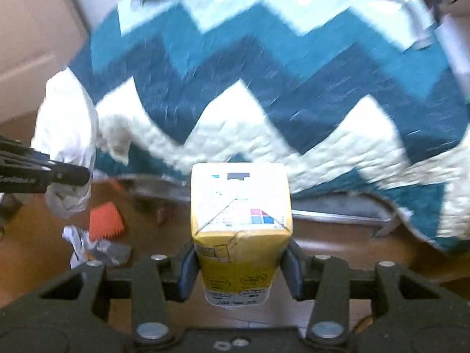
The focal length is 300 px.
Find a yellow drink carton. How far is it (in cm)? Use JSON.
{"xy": [240, 223], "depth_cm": 11.1}
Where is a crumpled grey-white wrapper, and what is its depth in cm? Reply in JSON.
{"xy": [96, 248], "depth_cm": 61.7}
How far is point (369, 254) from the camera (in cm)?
57.6
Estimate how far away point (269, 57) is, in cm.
35.0
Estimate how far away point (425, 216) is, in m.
0.39
